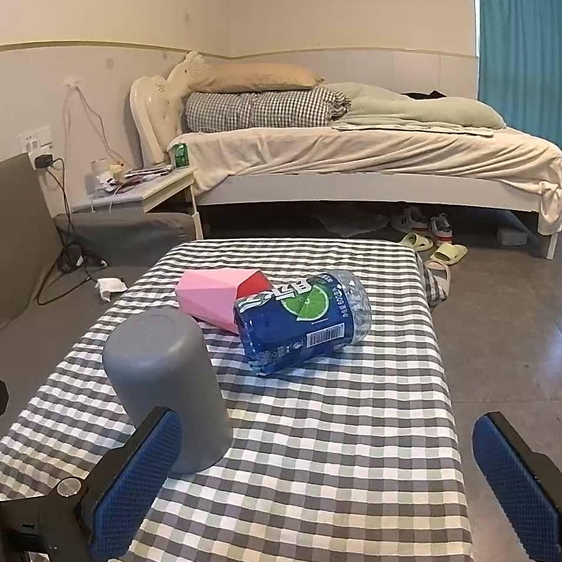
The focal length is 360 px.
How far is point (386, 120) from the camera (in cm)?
178.2
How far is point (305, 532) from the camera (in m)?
0.191
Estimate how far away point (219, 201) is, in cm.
168.3
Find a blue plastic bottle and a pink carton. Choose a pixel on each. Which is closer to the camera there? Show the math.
Blue plastic bottle: at (301, 320), depth ≈ 29.3 cm
Pink carton: at (206, 294), depth ≈ 34.7 cm
Depths: 29.3 < 34.7
Closer to the camera: blue plastic bottle
